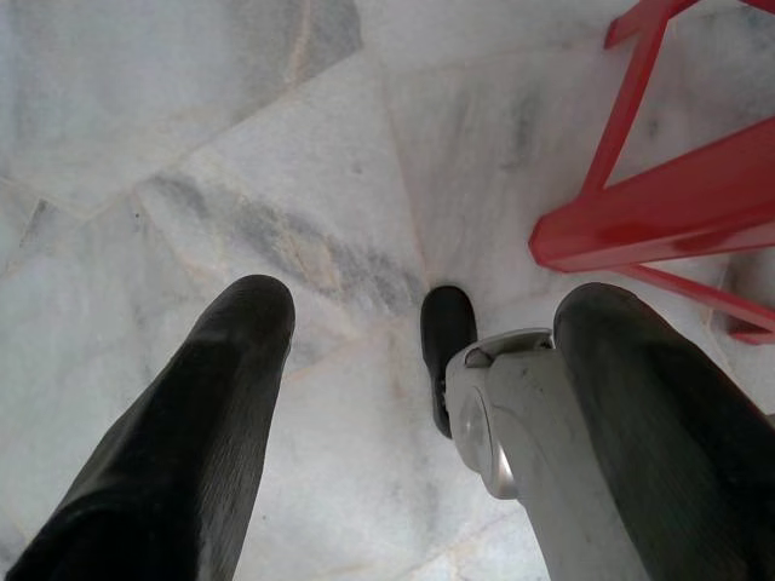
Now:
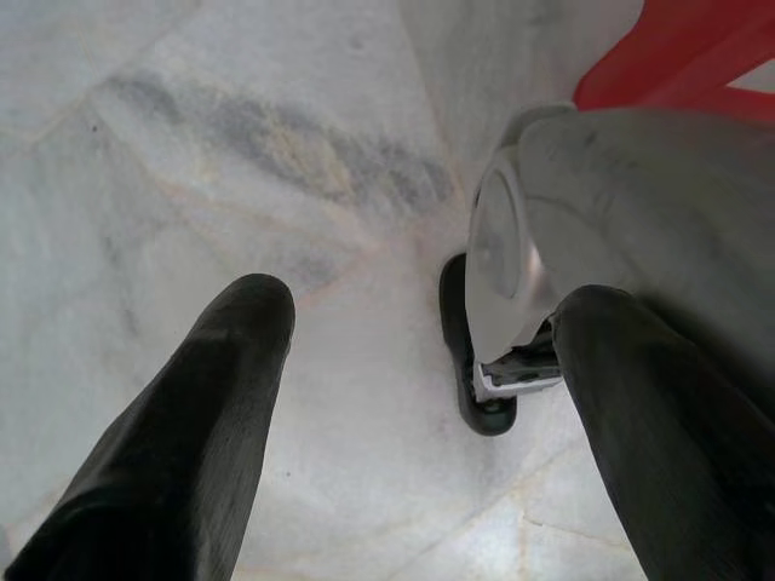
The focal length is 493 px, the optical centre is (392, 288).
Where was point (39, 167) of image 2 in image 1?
[88, 241]
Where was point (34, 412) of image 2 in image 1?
[60, 441]
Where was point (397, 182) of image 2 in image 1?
[380, 285]
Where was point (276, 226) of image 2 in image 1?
hidden
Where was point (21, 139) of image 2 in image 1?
[76, 217]
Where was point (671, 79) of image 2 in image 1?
[594, 250]
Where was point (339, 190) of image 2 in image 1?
[331, 287]
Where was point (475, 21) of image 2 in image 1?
[457, 161]
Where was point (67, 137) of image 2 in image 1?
[113, 219]
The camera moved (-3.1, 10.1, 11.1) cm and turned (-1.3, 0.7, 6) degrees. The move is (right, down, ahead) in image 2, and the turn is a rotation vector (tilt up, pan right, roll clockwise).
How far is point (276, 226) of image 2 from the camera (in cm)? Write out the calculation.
In image 1: hidden, so can't triangulate
Depth ≈ 54.2 cm
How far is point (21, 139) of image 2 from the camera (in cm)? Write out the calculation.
In image 1: (76, 217)
Lens distortion: small
Corrected for the turn = (76, 217) rotated by (1.3, -0.7, -6) degrees = (60, 239)
Shift in y = 239 - 139 = 100 px
Pixels from centre = 239 - 288 = -49 px
Depth = (focal length × move down - pixels from centre × move ahead) / shift = (493 × 10.1 - (-49) × 11.1) / 100 = (4979.3 - (-543.9)) / 100 = 5523.2 / 100 = 55.2 cm
